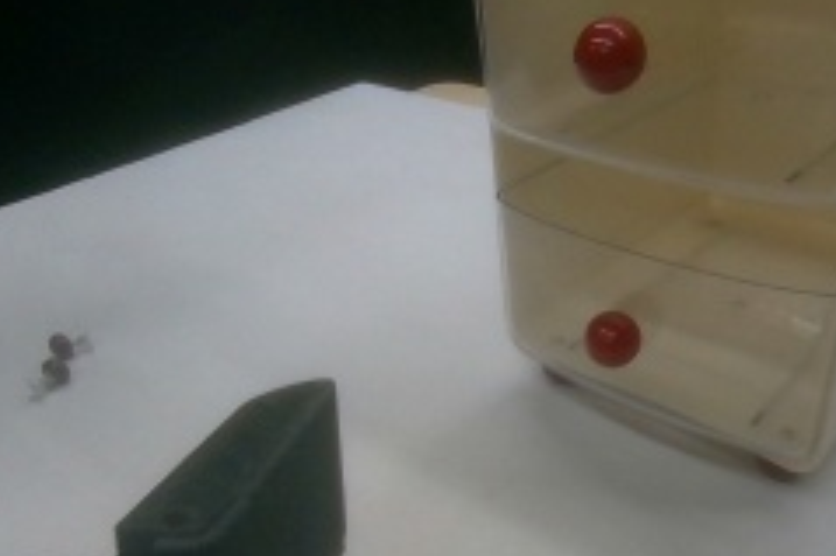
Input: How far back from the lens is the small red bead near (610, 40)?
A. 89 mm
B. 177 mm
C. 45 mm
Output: B
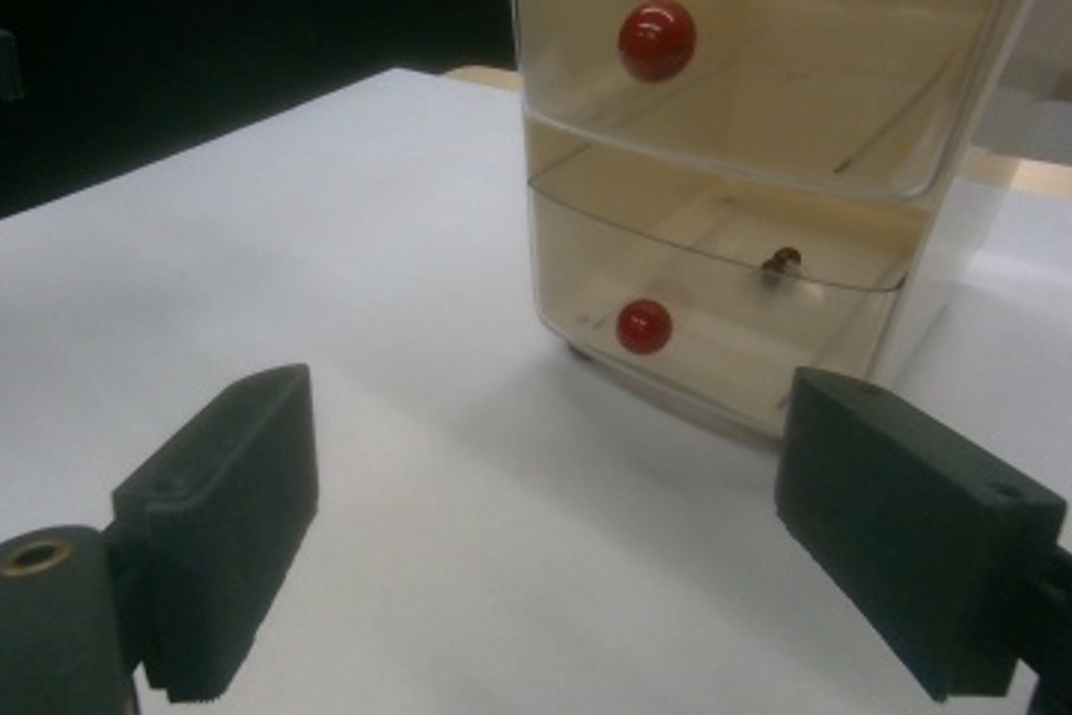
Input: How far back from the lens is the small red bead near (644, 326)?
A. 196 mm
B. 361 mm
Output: A
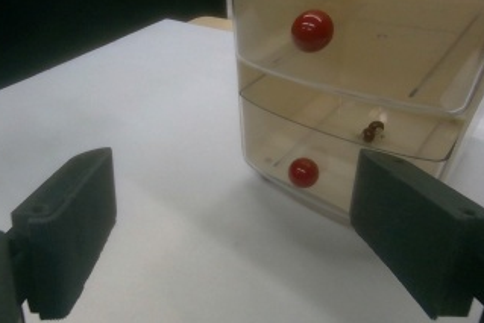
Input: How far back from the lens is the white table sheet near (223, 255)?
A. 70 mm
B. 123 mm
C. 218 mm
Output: C
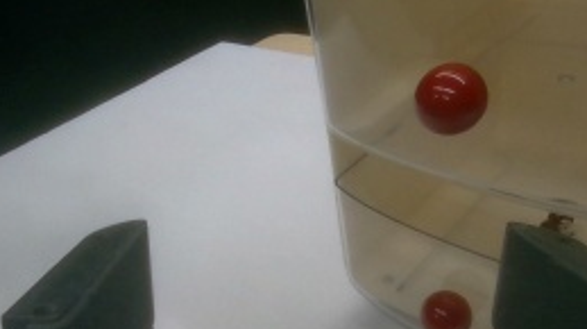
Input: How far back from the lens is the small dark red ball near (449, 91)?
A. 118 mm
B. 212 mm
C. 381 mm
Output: A
